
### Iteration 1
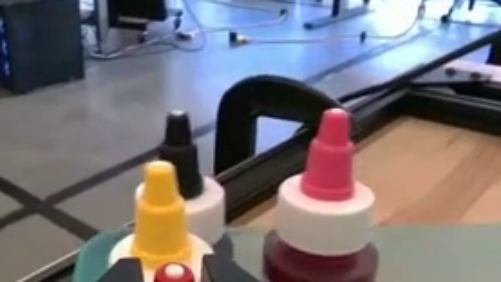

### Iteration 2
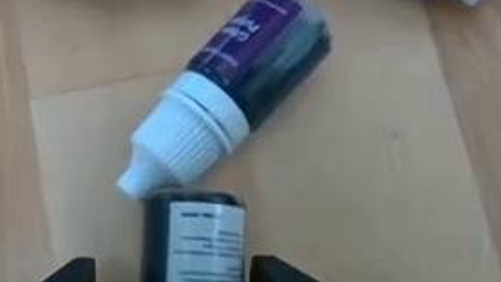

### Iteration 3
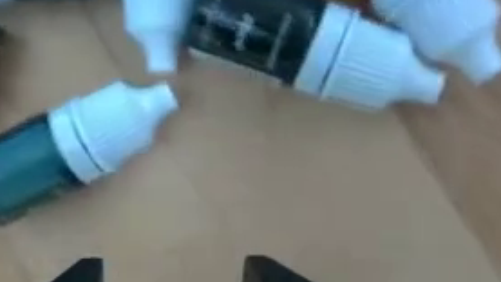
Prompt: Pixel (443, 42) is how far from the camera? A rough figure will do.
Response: roughly 0.1 meters

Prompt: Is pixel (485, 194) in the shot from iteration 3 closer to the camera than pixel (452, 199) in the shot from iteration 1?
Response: yes

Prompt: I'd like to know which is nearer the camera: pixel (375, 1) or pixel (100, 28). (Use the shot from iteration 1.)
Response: pixel (100, 28)

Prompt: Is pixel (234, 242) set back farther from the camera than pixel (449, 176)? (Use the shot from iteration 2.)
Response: no

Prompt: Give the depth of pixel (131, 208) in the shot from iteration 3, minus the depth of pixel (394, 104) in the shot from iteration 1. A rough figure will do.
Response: -0.4 meters

